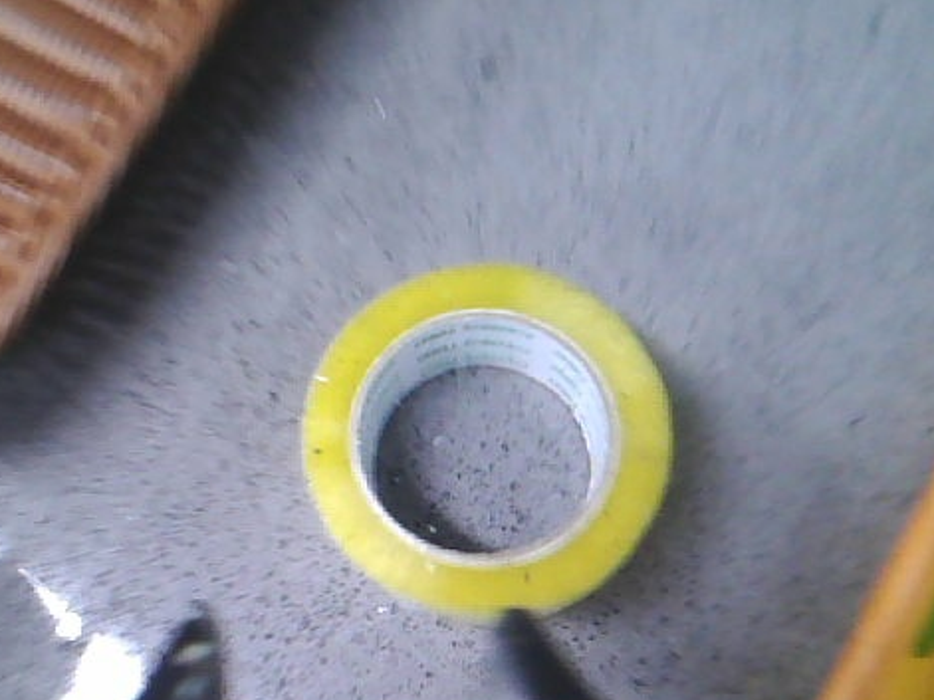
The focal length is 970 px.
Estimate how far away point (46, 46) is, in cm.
39.3
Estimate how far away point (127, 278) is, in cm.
37.7
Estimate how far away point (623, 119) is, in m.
0.37
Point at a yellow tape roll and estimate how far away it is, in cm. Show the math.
Location: (490, 316)
Opposite edges: (304, 439), (671, 439)
Span in pixels = 671 − 304 = 367 px
Real span ≈ 11.1 cm
Distance from the camera = focal length × real span / span in pixels = 970 × 11.1 / 367 = 29.3 cm
